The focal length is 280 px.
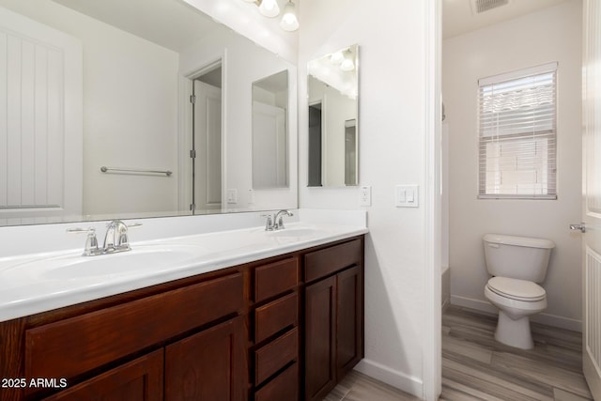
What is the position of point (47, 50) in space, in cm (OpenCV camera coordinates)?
(-92, -55, 104)

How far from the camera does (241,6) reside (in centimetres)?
171

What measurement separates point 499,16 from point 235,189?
2.56 meters

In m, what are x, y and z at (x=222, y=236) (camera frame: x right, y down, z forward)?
(-0.40, 0.18, 1.45)

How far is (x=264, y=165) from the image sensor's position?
193 cm

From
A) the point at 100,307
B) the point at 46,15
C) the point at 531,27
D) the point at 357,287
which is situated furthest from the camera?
the point at 531,27

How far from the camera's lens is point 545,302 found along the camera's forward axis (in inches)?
75.2

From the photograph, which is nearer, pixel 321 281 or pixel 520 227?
pixel 321 281

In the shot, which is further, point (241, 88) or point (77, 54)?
point (241, 88)

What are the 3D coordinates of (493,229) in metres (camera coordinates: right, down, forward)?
(1.67, 0.25, 2.47)

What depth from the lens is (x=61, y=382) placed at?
0.59 meters

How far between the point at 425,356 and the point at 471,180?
1709mm

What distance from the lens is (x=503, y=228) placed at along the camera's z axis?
243 centimetres

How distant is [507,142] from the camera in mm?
2441

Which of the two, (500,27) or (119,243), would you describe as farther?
(500,27)

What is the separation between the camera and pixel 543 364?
69.9 inches

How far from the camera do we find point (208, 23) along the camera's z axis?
1528 mm

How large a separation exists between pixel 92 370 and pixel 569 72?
3245mm

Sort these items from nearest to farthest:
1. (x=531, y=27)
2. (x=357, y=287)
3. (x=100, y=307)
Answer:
(x=100, y=307), (x=357, y=287), (x=531, y=27)

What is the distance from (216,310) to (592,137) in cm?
188

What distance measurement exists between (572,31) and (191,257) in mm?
3085

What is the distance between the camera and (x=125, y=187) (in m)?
1.25

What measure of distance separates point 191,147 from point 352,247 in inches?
40.0
